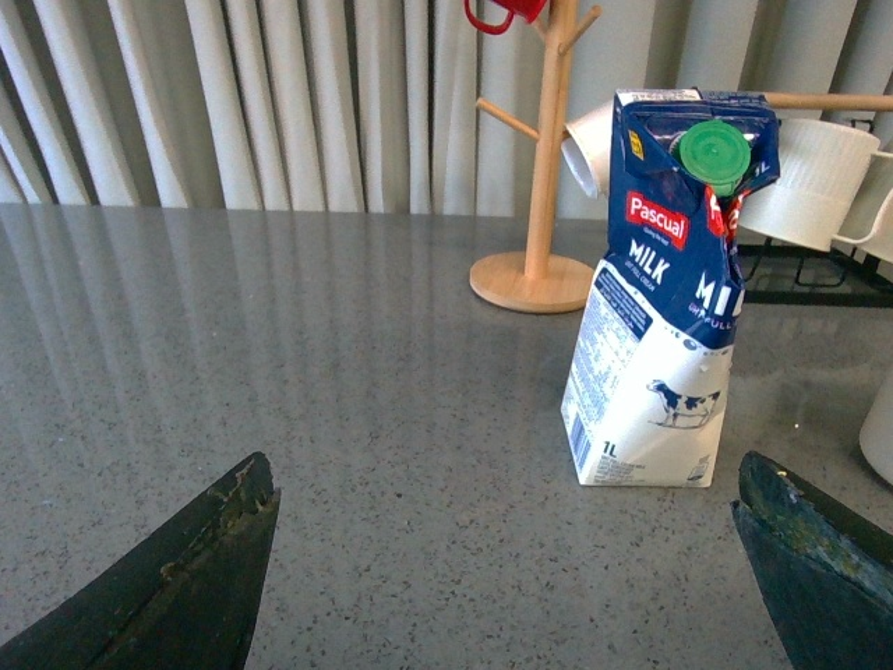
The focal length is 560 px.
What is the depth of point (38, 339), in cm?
42.9
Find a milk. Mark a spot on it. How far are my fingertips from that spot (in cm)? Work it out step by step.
Where the fingertips would meet: pixel (495, 461), depth ≈ 10.2 cm
Milk: pixel (663, 309), depth ≈ 25.5 cm
Ahead = object depth - fingertip depth = 25.5 - 10.2 = 15.3 cm
Right of the fingertips ≈ 9.0 cm
Down from the fingertips ≈ -3.7 cm
Straight-line distance = sqrt(ahead^2 + right^2 + down^2) = sqrt(15.3^2 + 9.0^2 + (-3.7)^2) = 18.1 cm
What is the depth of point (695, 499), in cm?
30.2
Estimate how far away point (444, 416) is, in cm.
35.9
